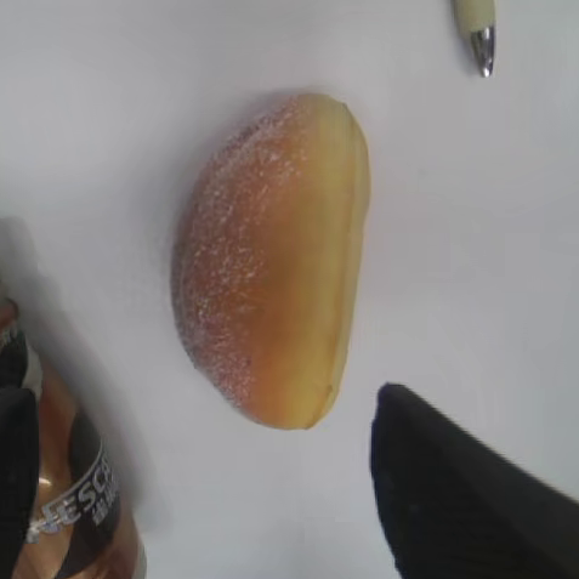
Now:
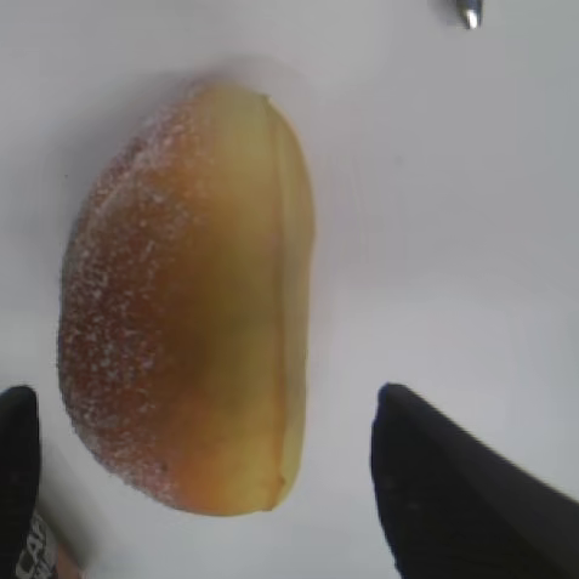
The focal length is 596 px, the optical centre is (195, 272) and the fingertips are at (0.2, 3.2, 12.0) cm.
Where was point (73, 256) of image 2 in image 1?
[204, 198]
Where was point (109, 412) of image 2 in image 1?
[217, 309]
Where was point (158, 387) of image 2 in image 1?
[255, 293]
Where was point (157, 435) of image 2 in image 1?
[248, 331]
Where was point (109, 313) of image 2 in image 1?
[230, 235]
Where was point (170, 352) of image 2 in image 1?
[268, 266]
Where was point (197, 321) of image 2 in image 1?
[291, 244]
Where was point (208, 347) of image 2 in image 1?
[296, 264]
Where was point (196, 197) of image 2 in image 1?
[299, 159]
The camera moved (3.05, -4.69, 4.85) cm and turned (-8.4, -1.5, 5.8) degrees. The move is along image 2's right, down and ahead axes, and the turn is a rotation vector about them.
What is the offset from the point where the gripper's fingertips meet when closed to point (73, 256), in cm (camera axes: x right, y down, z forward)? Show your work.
Match in image 1: (204, 198)
Lens distortion: small
Without the rotation = (204, 198) rotated by (8.4, 1.5, -5.8) degrees = (208, 106)
Disparity in y = 106 − 256 = -150 px
Pixels from centre = 106 − 272 = -166 px
Depth = (focal length × move down − pixels from centre × move ahead) / disparity = (596 × (-4.69) − (-166) × 4.85) / (-150) = (-2795.24 − (-805.1)) / (-150) = -1990.14 / (-150) = 13.3 cm
Right of the camera = (x − centre x) × depth / focal length = (73 − 195) × 13.3 / 596 = -2.7 cm
Down from the camera = (y − centre y) × depth / focal length = (256 − 272) × 13.3 / 596 = -0.4 cm
Offset = (right, down, depth) − fingertips = (-2.7, -0.4, 13.3) − (0.2, 3.2, 12.0) = (-2.9, -3.6, 1.3) cm
Between the fingers? no
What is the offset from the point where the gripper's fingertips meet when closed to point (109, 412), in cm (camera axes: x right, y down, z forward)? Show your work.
Match in image 1: (217, 309)
Lens distortion: small
Without the rotation = (217, 309) rotated by (8.4, 1.5, -5.8) degrees = (232, 218)
Disparity in y = 218 − 412 = -194 px
Pixels from centre = 218 − 272 = -54 px
Depth = (focal length × move down − pixels from centre × move ahead) / disparity = (596 × (-4.69) − (-54) × 4.85) / (-194) = (-2795.24 − (-261.9)) / (-194) = -2533.34 / (-194) = 13.1 cm
Right of the camera = (x − centre x) × depth / focal length = (109 − 195) × 13.1 / 596 = -1.9 cm
Down from the camera = (y − centre y) × depth / focal length = (412 − 272) × 13.1 / 596 = 3.1 cm
Offset = (right, down, depth) − fingertips = (-1.9, 3.1, 13.1) − (0.2, 3.2, 12.0) = (-2.1, -0.1, 1.1) cm
Between the fingers? maybe
